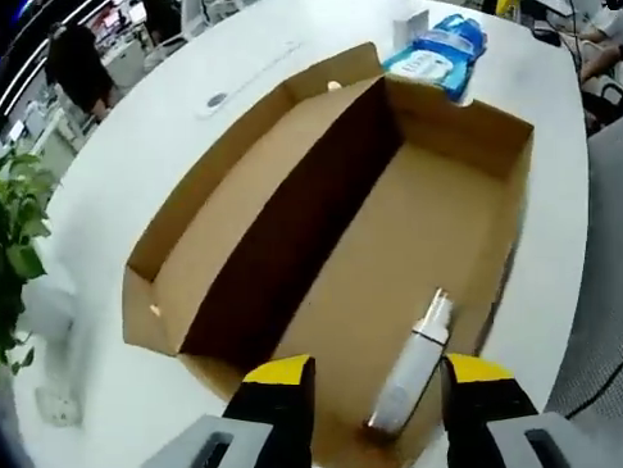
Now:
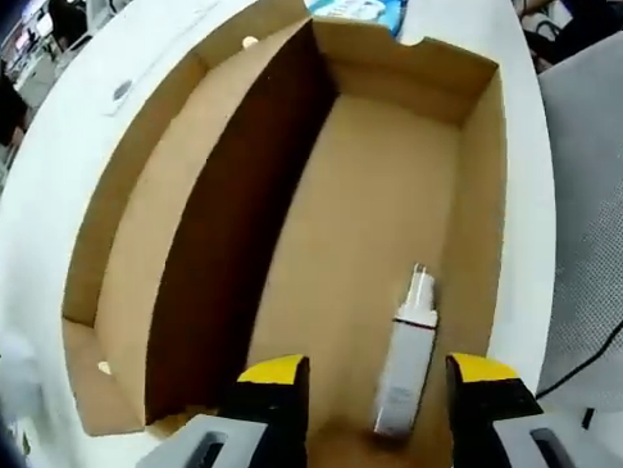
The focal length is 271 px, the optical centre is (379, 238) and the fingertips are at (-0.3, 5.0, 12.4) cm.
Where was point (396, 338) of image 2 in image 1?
[409, 346]
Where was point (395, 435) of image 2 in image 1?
[386, 429]
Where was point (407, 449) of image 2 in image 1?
[393, 444]
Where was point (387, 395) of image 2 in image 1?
[388, 394]
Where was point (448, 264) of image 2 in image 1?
[467, 295]
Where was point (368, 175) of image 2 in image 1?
[416, 212]
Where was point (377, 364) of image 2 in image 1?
[387, 366]
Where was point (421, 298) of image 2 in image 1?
[438, 317]
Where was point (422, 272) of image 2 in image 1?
[443, 297]
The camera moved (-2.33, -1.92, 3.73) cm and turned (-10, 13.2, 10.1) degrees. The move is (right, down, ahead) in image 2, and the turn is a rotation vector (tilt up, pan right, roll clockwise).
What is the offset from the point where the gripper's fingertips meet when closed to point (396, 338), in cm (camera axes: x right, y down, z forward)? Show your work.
In image 1: (409, 346)
Lens distortion: small
With the camera's turn undone = (409, 346) rotated by (10, -13.2, -10.1) degrees = (360, 293)
Parallax in y = 293 - 338 = -45 px
Pixels from centre = 293 - 238 = 55 px
Depth = (focal length × move down - pixels from centre × move ahead) / parallax = (271 × (-1.92) - 55 × 3.73) / (-45) = (-520.32 - 205.15) / (-45) = -725.47 / (-45) = 16.1 cm
Right of the camera ≈ 1.0 cm
Down from the camera ≈ 6.2 cm
Offset = (right, down, depth) - fingertips = (1.0, 6.2, 16.1) - (-0.3, 5.0, 12.4) = (1.3, 1.2, 3.7) cm
Between the fingers? no
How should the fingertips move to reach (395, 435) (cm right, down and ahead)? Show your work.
In image 1: (386, 429)
Lens distortion: significant, but it mostly cancels in the depth
With the camera's turn undone = (386, 429) rotated by (10, -13.2, -10.1) degrees = (352, 368)
Parallax in y = 368 - 435 = -67 px
Pixels from centre = 368 - 238 = 130 px
Depth = (focal length × move down - pixels from centre × move ahead) / parallax = (271 × (-1.92) - 130 × 3.73) / (-67) = (-520.32 - 484.9) / (-67) = -1005.22 / (-67) = 15.0 cm
Right of the camera ≈ 1.1 cm
Down from the camera ≈ 13.5 cm
Offset = (right, down, depth) - fingertips = (1.1, 13.5, 15.0) - (-0.3, 5.0, 12.4) = (1.4, 8.5, 2.6) cm
Between the fingers? no
